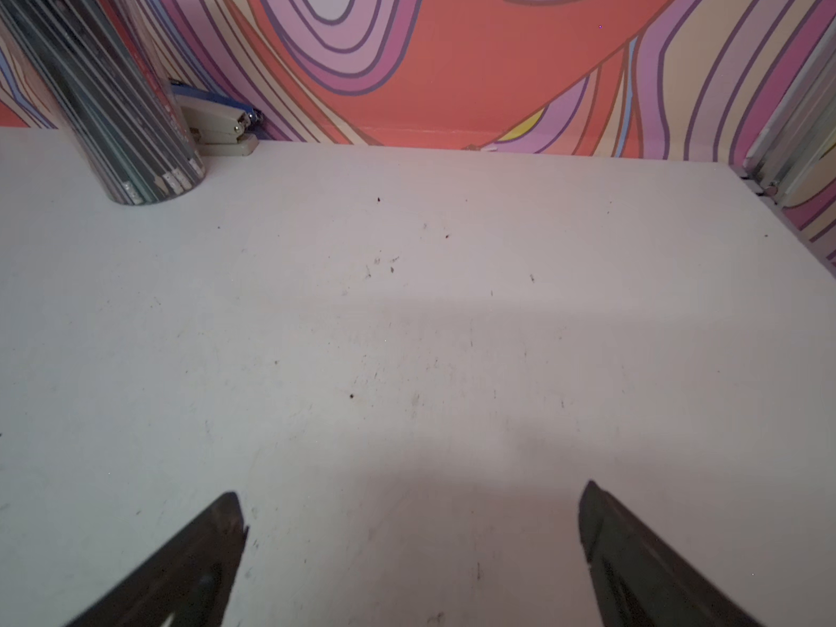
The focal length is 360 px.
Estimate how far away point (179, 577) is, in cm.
7.5
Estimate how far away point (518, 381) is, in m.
0.190
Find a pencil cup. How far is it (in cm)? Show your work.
Pixel: (79, 33)
Endpoints: (59, 106), (151, 47)
Apparent size = sqrt((151 - 59)^2 + (106 - 47)^2) = 109 px
Physical size: about 7.6 cm
Distance = focal length * physical size / apparent size = 360 * 7.6 / 109 = 25.1 cm
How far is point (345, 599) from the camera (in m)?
0.131
